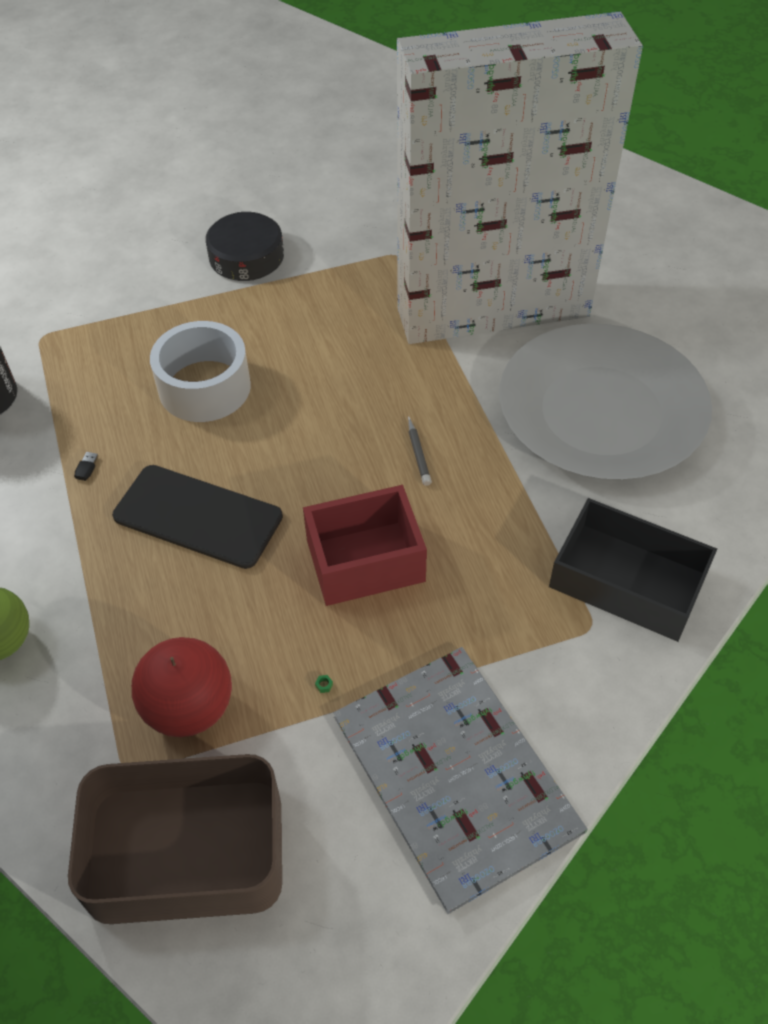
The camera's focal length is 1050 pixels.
What is the depth value of the plate at 605,401 (inches)? Answer in a sentence.
I'd say 41.4in.
So how far away from us is point 438,838 in this picture (inches)? Answer in a sentence.
The depth is 30.9in.
Give me the range from the camera to the box at 508,170. Give it in inches. Answer in a sentence.
It's 37.6in away.
What is the Euclidean distance between the book at 458,778 and the tray at 632,568 (inches)? Tell me briefly.
Approximately 10.1in.
Determine whether point 122,422 is positioned at a distance of less than 100in from the camera.
yes
How much is the distance from the box at 508,170 to the plate at 605,401 (inches)? Answer in a sentence.
My estimate is 9.7in.
